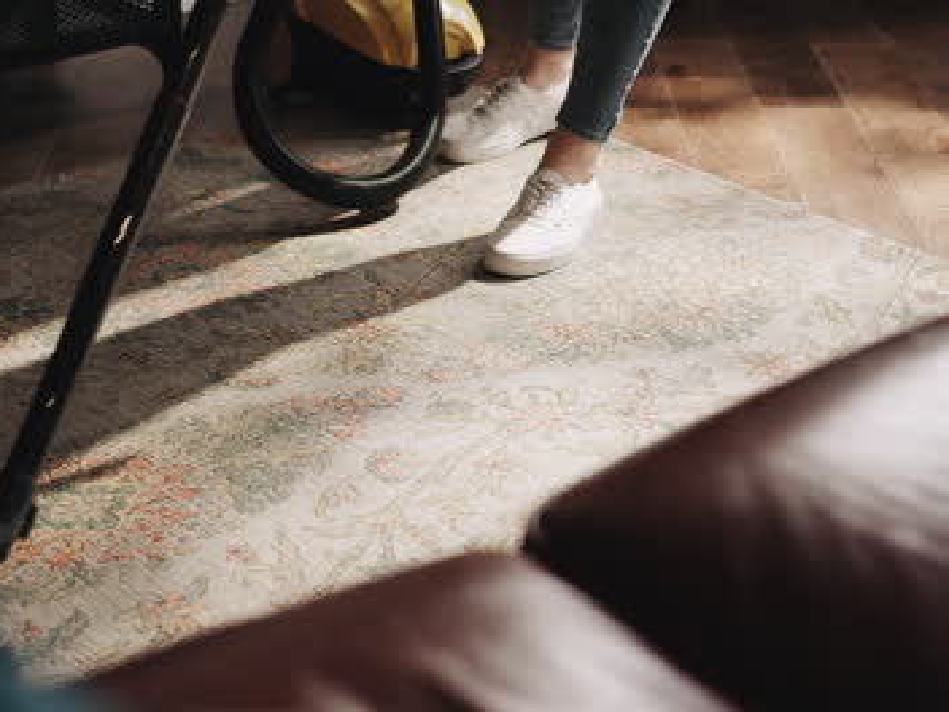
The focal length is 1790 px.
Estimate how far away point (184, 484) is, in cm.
230.3
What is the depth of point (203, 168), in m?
3.042
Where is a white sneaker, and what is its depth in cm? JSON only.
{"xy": [502, 120], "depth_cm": 307.4}
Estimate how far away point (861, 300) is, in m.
2.629
